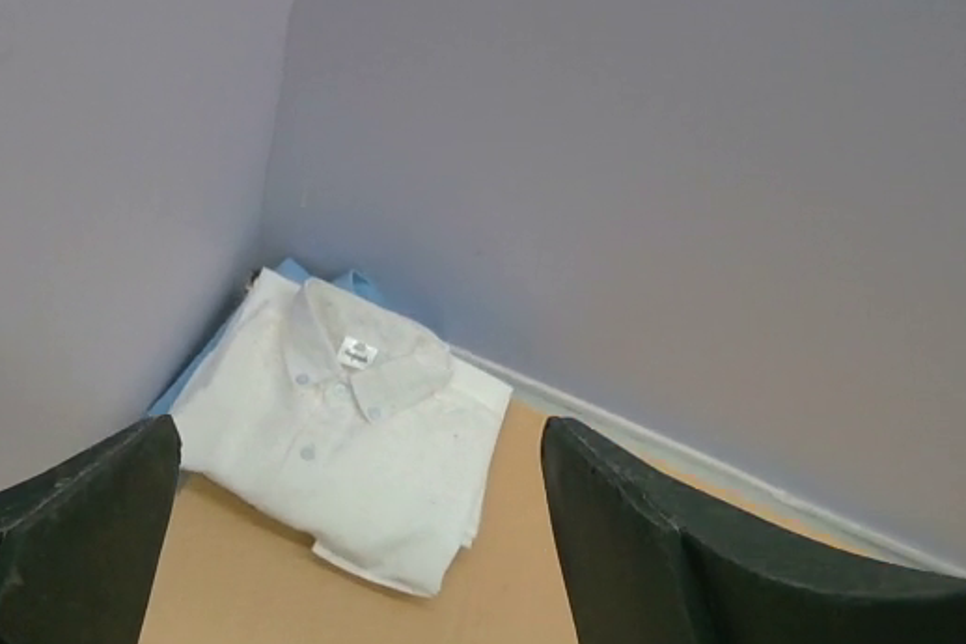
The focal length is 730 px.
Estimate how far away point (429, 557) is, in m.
0.61
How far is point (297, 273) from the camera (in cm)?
76.2
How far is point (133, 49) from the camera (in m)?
0.37
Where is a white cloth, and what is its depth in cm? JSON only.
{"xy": [331, 409], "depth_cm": 66.3}
